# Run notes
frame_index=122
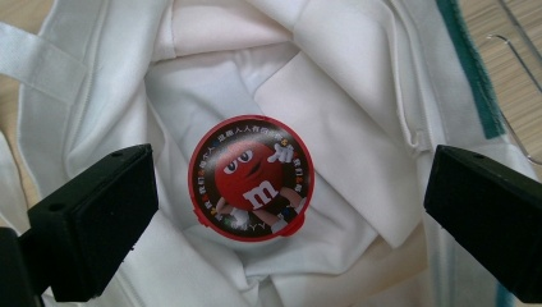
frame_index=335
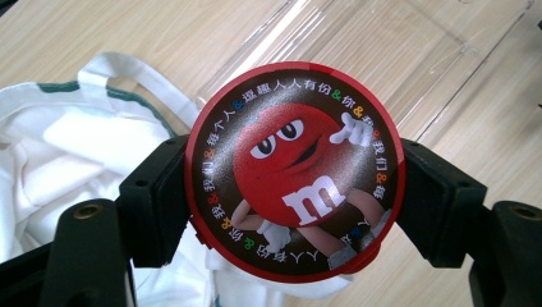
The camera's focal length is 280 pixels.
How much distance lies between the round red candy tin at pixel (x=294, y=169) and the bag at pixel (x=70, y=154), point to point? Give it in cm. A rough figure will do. 29
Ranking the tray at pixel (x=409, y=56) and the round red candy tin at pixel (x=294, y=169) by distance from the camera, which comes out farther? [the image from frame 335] tray
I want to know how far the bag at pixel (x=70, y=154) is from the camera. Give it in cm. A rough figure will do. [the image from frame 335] 28
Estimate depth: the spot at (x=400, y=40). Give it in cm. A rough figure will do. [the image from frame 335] 31
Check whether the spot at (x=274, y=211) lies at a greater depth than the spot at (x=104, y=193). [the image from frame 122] yes
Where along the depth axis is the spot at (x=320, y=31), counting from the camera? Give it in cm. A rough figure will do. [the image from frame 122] 18
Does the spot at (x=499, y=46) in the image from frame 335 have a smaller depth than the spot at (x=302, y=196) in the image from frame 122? no
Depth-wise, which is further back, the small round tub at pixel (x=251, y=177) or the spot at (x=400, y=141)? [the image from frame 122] spot at (x=400, y=141)
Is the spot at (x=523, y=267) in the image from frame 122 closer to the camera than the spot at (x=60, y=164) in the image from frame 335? yes
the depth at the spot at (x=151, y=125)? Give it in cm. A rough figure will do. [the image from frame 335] 25
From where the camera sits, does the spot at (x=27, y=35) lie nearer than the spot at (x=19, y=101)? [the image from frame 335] no
